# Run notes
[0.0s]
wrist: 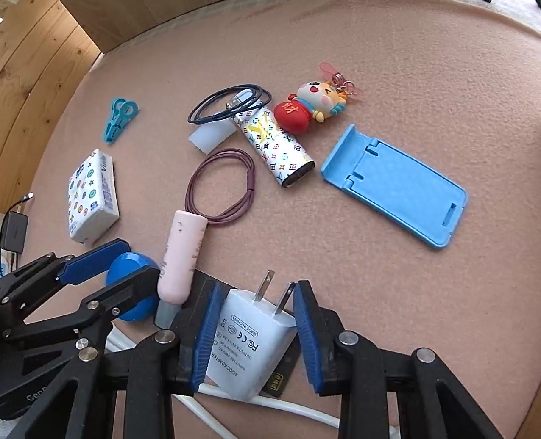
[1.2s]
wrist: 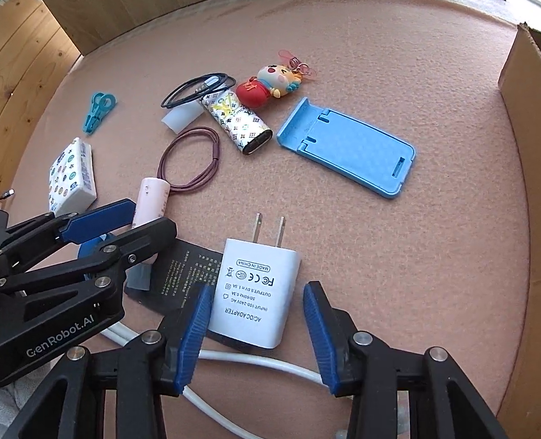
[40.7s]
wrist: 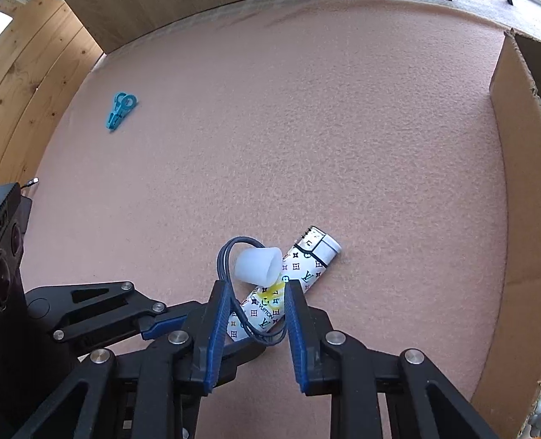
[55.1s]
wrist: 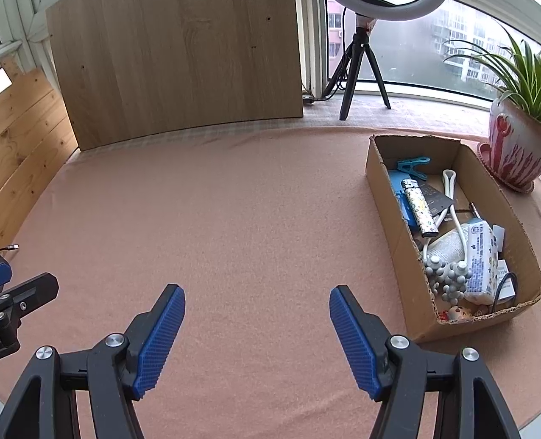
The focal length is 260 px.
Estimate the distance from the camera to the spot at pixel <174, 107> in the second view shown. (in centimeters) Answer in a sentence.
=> Judging by eye, the spot at pixel <174, 107> in the second view shown is 18.3 centimetres from the camera.
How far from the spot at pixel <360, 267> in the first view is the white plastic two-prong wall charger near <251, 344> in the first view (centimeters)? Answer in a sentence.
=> The distance separating the white plastic two-prong wall charger near <251, 344> in the first view and the spot at pixel <360, 267> in the first view is roughly 6.5 centimetres.
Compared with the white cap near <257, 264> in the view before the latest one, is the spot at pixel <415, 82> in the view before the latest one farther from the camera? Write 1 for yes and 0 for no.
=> 1
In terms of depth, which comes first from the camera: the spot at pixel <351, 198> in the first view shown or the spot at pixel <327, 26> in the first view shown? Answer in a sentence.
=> Between the spot at pixel <327, 26> in the first view shown and the spot at pixel <351, 198> in the first view shown, the nearer to the camera turns out to be the spot at pixel <351, 198> in the first view shown.
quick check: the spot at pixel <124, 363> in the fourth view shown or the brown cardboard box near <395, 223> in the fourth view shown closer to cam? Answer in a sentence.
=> Of the two, the spot at pixel <124, 363> in the fourth view shown and the brown cardboard box near <395, 223> in the fourth view shown, the one nearest the camera is the spot at pixel <124, 363> in the fourth view shown.
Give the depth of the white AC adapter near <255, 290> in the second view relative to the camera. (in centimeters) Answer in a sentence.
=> Along the camera's viewing axis, the white AC adapter near <255, 290> in the second view is 11.4 centimetres out.
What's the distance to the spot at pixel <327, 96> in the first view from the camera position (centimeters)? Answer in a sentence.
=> From where the picture was taken, the spot at pixel <327, 96> in the first view is about 13.8 centimetres away.
